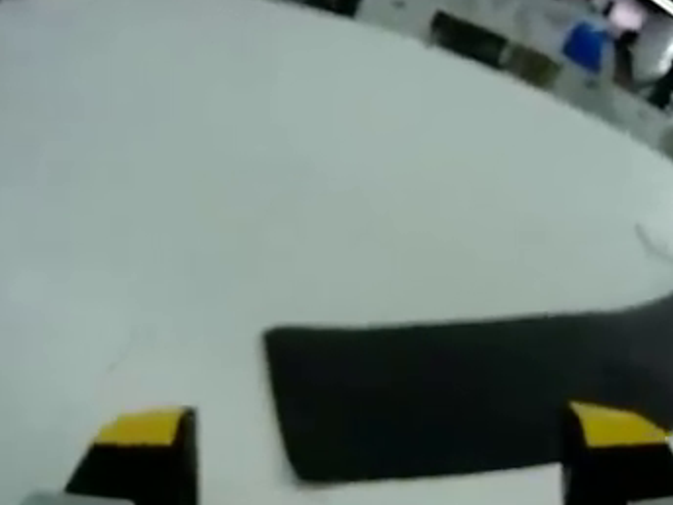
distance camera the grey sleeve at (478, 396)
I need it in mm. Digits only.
212
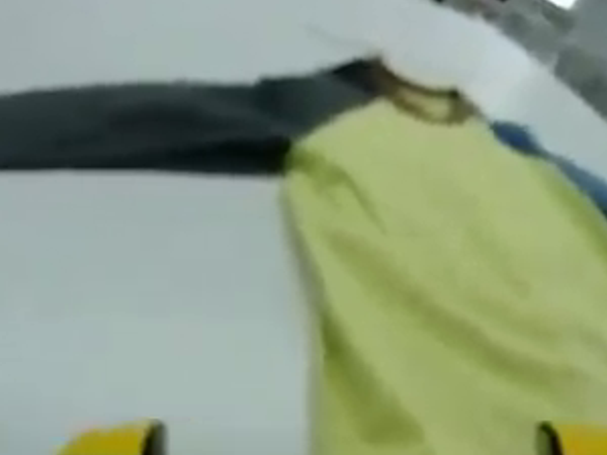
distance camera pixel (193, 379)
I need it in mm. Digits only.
168
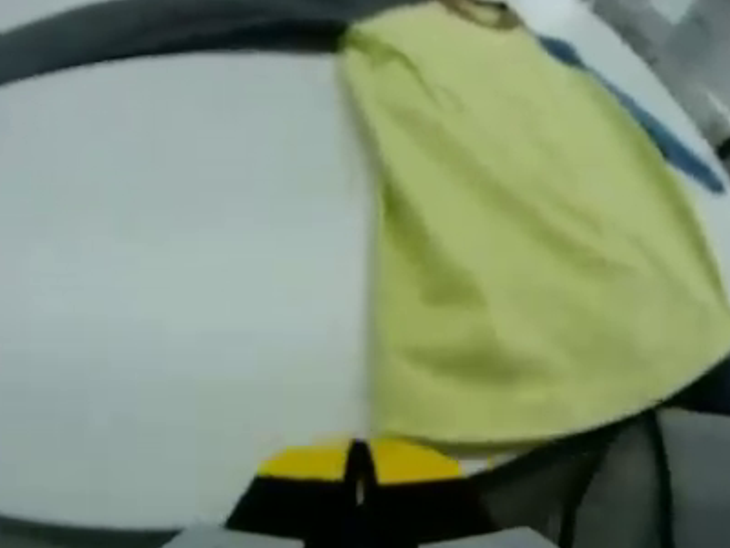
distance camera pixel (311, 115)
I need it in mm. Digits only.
191
